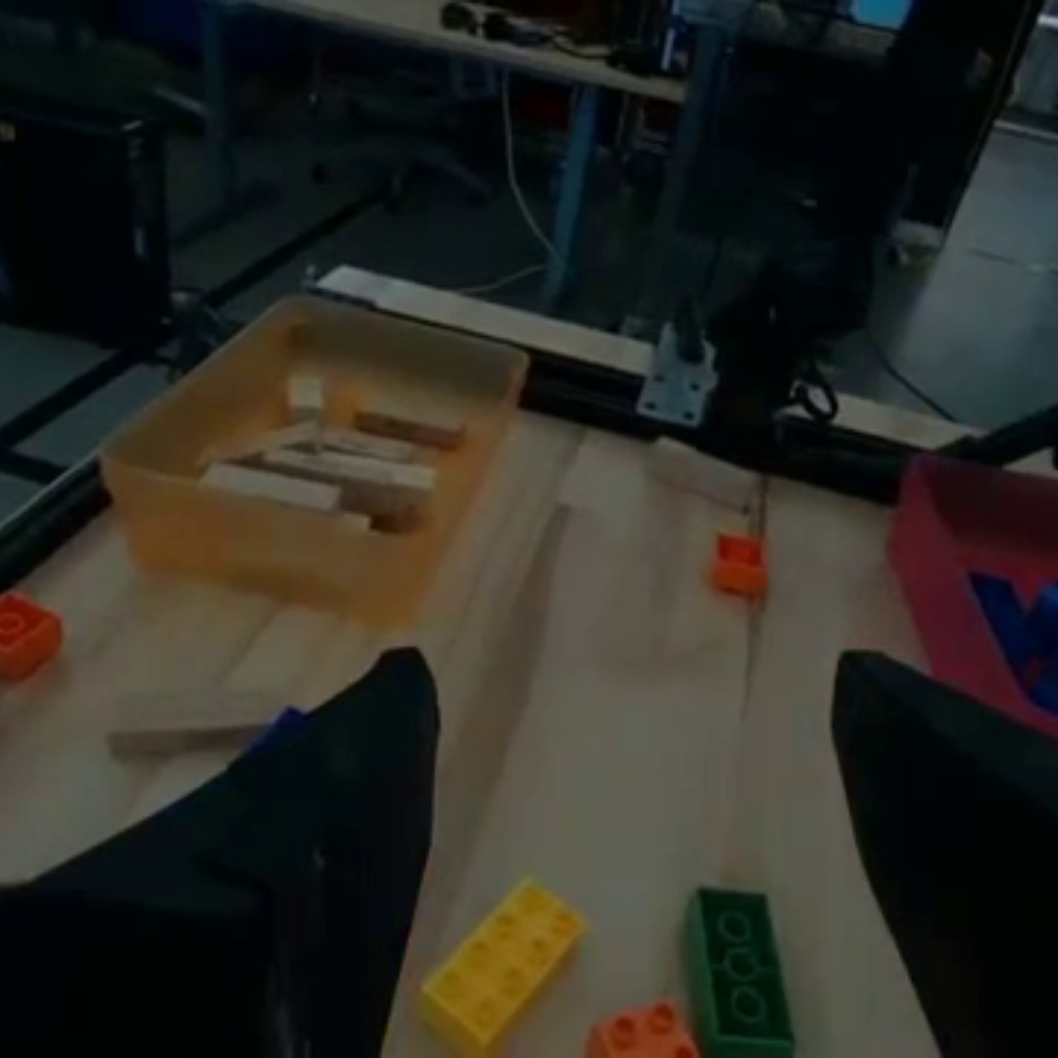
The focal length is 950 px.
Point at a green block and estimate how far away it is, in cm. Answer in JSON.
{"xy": [736, 971], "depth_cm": 37.6}
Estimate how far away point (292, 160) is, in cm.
370.7
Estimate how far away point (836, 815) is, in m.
0.468
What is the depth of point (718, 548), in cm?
59.8
